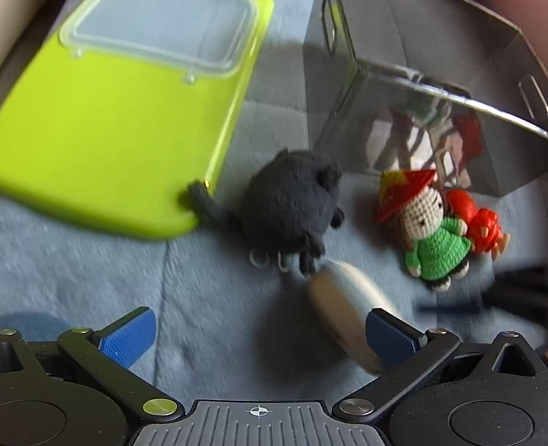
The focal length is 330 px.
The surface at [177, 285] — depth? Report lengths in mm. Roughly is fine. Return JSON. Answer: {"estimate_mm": 250}
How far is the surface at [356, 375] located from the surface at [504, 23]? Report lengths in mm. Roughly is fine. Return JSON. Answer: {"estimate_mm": 429}
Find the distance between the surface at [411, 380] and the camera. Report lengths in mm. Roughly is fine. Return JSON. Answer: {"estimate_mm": 70}
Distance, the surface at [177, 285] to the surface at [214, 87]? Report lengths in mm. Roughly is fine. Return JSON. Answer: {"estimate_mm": 183}
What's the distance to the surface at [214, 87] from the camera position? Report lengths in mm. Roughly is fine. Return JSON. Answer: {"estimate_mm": 294}
